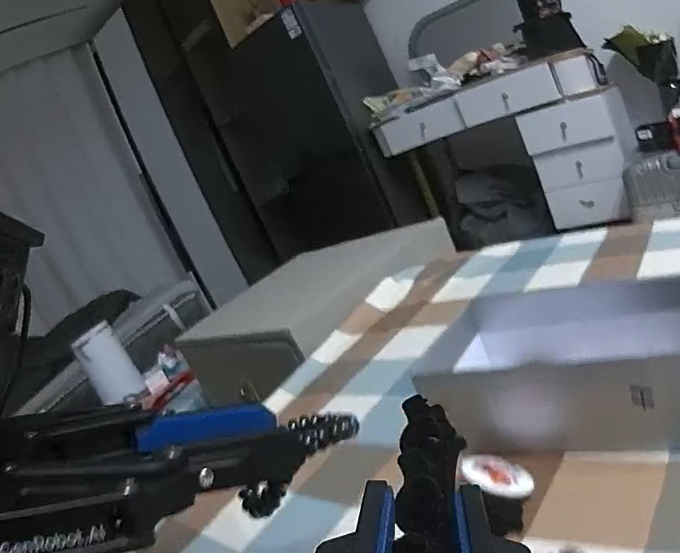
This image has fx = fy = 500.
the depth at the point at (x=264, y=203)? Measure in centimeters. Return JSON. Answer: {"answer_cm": 279.4}
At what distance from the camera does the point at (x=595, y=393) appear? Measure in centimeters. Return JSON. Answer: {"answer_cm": 23.2}
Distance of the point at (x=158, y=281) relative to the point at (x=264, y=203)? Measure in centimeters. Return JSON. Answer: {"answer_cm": 120.4}
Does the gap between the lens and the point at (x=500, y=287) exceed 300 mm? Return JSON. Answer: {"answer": true}
